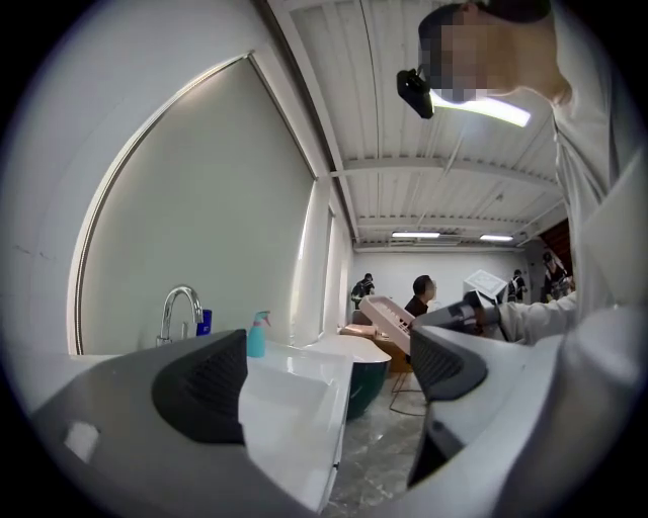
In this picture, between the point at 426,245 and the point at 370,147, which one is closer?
the point at 370,147

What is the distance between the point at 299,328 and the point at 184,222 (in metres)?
1.332

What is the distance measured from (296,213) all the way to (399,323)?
4.666ft

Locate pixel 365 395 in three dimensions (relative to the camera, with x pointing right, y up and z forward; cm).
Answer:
(29.1, -100.7, 86.9)

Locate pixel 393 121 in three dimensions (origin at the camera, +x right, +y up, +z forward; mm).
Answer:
(764, 1515, 1295)

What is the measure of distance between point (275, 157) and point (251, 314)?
118.7 centimetres

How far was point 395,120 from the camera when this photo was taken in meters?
1.274

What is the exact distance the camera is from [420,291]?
4.036 feet

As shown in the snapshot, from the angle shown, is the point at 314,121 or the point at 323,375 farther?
the point at 314,121

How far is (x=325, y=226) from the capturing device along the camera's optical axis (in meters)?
1.839

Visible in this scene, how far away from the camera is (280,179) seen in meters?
1.181

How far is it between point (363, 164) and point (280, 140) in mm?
1202

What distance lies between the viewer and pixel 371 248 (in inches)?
160.31

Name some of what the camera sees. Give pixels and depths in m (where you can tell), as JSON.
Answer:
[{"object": "soap dish", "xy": [387, 318], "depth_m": 0.213}, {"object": "sink", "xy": [303, 405]}]

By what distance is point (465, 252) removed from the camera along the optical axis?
11.469 ft

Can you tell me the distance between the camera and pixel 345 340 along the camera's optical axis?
1.684 meters

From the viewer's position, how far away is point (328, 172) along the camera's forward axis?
1.878 metres

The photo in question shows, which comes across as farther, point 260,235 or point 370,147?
point 370,147
